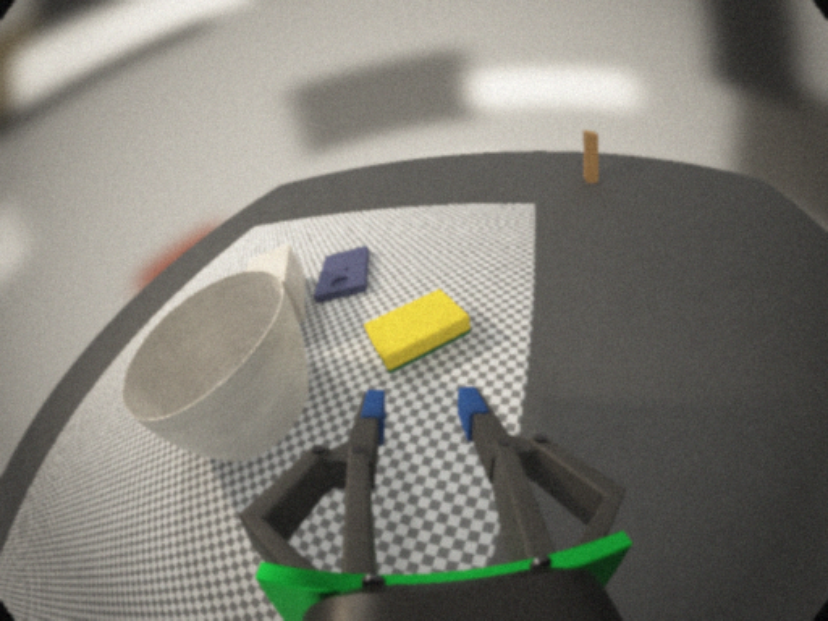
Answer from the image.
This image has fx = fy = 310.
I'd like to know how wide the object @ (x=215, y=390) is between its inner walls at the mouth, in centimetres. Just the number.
21.1
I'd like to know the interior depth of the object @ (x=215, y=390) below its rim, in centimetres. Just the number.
11.1
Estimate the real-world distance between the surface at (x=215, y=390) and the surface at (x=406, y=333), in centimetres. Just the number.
19.5
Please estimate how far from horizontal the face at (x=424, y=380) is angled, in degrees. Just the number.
0
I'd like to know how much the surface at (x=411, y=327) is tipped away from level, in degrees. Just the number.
0
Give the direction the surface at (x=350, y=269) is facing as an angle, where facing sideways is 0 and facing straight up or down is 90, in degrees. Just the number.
88
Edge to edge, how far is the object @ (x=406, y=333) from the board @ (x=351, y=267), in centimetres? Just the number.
9.7
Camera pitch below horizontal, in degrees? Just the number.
38
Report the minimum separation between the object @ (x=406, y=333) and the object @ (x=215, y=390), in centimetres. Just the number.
7.2
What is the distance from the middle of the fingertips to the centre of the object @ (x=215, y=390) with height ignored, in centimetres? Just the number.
24.6
